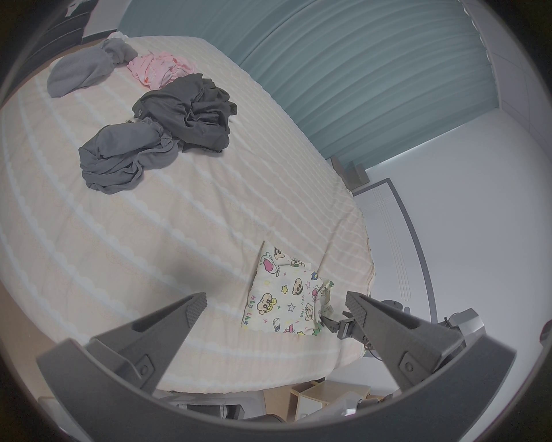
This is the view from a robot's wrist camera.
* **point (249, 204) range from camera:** 15.8 in
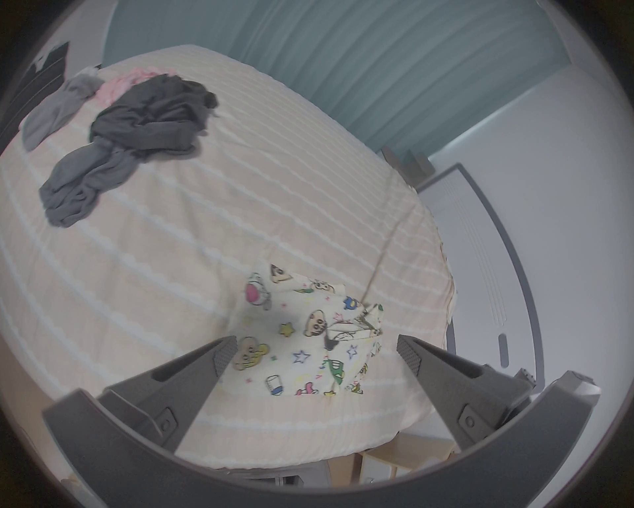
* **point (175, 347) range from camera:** 6.7 in
